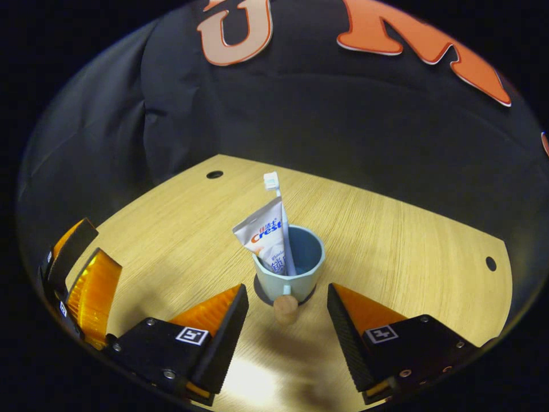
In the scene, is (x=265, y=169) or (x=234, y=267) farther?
(x=265, y=169)

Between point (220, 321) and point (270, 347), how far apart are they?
6.16 inches

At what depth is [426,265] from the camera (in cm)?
24.1

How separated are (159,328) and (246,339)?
6.84 inches

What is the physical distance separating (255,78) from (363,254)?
48.6cm

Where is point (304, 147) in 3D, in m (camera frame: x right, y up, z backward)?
(0.072, 0.162, -0.426)

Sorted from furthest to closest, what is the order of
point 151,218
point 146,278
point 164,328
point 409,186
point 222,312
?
point 151,218, point 409,186, point 146,278, point 222,312, point 164,328

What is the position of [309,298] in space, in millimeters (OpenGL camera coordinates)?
(49, -153, -233)

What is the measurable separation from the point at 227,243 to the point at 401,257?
0.332 meters

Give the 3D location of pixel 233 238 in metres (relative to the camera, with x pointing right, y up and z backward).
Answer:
(-0.080, -0.071, -0.347)

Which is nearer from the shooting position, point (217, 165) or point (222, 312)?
point (222, 312)

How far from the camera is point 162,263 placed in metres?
0.291

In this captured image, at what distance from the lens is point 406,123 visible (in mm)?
233

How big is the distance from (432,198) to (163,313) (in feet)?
1.896

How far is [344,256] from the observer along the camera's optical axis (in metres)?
0.295

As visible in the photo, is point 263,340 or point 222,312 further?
point 263,340

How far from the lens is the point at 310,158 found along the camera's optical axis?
44.2 centimetres

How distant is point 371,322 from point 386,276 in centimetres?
22.2

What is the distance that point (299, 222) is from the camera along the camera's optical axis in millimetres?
379

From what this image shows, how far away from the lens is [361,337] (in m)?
0.062

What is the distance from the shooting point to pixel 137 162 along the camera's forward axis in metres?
0.533

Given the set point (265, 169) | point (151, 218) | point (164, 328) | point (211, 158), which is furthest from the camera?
point (211, 158)

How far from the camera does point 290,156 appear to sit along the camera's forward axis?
0.474 meters
